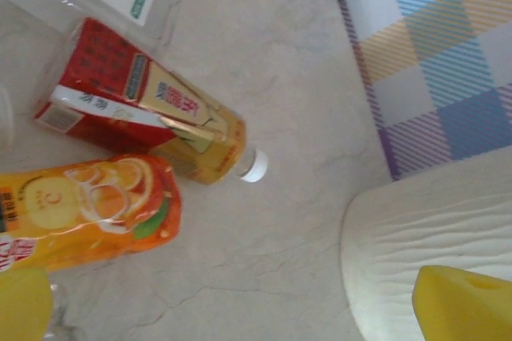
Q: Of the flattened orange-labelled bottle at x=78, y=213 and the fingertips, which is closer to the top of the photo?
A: the flattened orange-labelled bottle at x=78, y=213
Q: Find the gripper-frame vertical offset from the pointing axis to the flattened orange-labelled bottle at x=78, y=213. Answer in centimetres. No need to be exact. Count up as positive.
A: -4
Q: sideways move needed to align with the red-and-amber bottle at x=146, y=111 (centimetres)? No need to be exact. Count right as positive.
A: -5
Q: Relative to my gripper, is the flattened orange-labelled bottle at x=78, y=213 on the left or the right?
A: left
